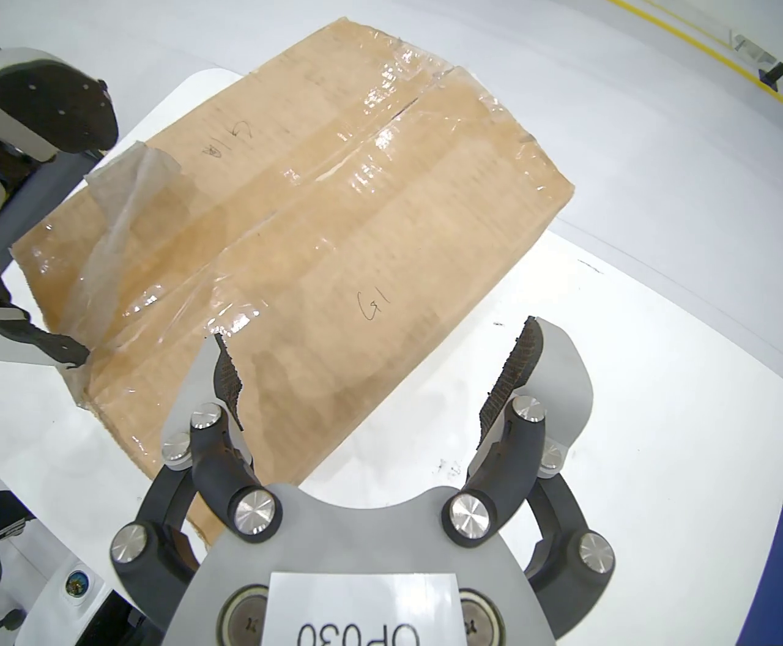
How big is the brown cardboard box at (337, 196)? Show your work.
Actual size ≈ 31.3 cm
Opposite edges: (100, 416), (470, 75)
Size in pixels = √((470 - 100)² + (416 - 75)²) = 503 px
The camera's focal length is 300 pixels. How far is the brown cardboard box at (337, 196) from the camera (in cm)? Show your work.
Distance from the camera = focal length × actual size / size in pixels = 300 × 31.3 / 503 = 18.7 cm
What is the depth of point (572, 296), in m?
0.350
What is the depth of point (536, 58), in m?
1.315
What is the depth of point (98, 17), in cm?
131.2
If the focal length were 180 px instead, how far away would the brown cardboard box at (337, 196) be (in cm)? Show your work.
Distance from the camera = focal length × actual size / size in pixels = 180 × 31.3 / 503 = 11.2 cm
